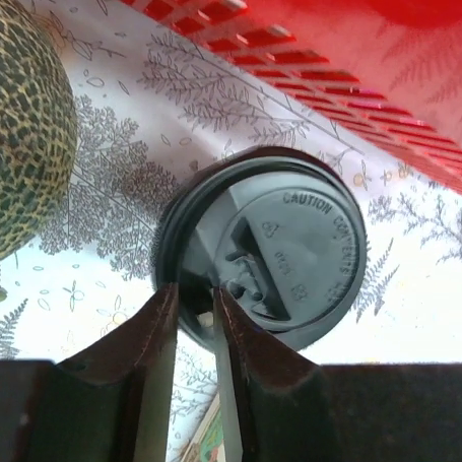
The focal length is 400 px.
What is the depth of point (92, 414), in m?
0.04
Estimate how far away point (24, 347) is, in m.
0.25
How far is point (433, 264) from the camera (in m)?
0.34
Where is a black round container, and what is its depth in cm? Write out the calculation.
Pixel: (264, 225)
Opposite edges: (153, 248), (366, 248)
Span in pixels = 366 - 153 = 213 px
Real span ~ 8.7 cm
Depth = focal length * real span / span in pixels = 400 * 8.7 / 213 = 16.3 cm
